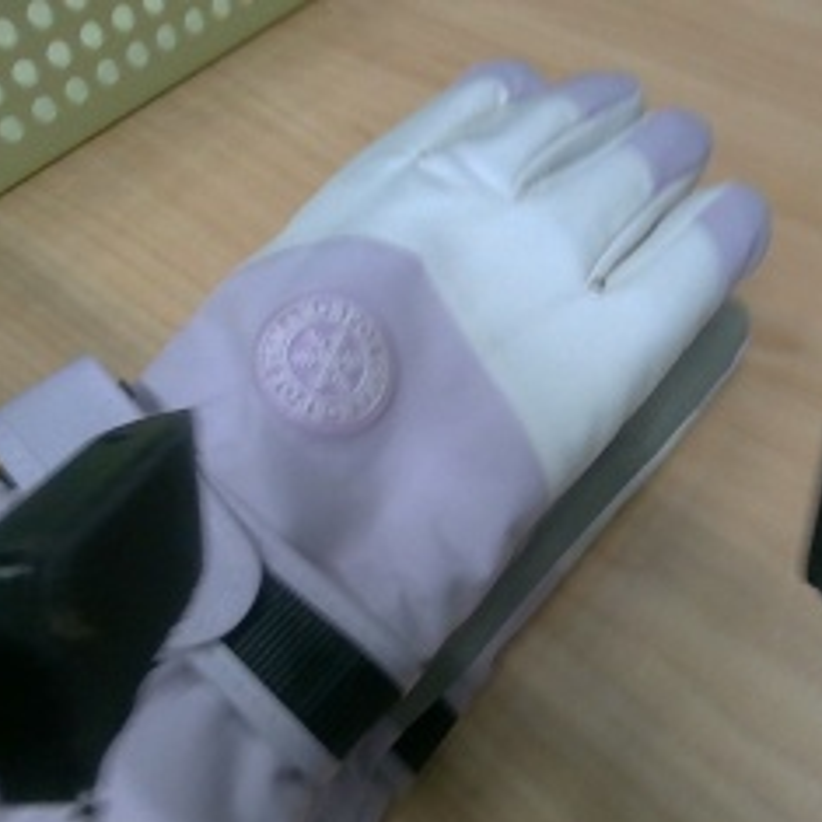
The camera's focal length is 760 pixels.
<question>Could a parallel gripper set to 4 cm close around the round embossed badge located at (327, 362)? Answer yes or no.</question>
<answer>Yes.</answer>
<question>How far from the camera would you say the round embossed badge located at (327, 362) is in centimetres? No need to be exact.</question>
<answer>15 cm.</answer>
